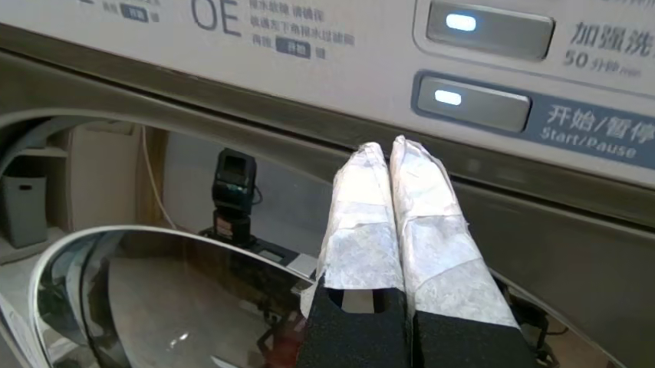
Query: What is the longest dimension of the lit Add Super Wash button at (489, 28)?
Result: ~1.2 inches
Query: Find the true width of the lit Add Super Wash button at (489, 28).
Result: ~0.4 inches
